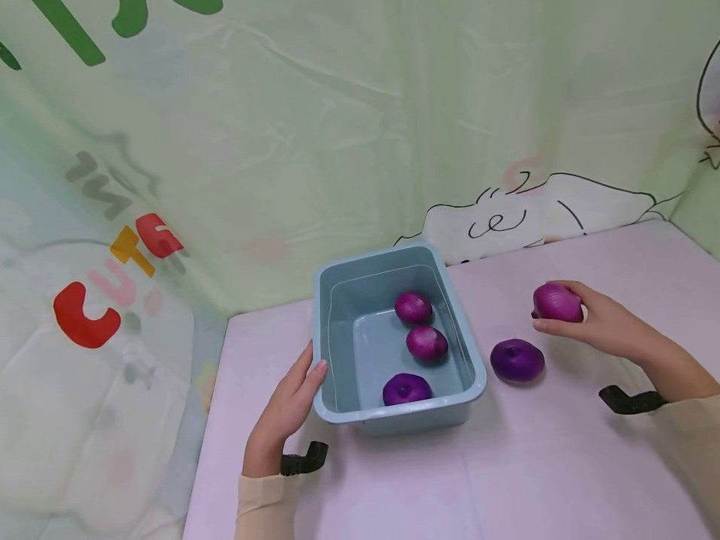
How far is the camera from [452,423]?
0.57 m

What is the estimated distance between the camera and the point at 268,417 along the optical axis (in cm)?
47.6

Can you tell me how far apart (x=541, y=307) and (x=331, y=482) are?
1.434ft

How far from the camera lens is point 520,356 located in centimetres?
56.5

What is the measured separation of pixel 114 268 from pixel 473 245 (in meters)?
0.69

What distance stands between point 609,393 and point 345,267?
0.44 meters

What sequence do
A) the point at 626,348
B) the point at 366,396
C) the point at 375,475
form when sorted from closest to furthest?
the point at 626,348 → the point at 375,475 → the point at 366,396

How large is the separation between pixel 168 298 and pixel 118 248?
13.7cm

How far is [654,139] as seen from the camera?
0.61 m

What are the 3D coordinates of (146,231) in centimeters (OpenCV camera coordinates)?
(-39.5, -7.9, 66.1)

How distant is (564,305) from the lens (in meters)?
0.49

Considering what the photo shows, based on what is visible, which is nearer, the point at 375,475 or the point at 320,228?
the point at 375,475

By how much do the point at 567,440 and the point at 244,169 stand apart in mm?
667

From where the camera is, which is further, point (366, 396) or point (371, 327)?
point (371, 327)

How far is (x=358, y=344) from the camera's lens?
717 millimetres

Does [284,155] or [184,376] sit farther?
[184,376]

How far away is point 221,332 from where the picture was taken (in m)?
0.83

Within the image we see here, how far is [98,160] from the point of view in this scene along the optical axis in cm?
55.5

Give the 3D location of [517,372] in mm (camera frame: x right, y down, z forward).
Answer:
(247, 178, 564)

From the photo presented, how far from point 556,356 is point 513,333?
80 mm

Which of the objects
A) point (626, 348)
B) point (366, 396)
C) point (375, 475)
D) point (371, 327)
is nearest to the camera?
point (626, 348)

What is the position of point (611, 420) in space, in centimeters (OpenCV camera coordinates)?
(36.0, 23.8, 51.5)

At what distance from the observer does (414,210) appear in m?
0.65
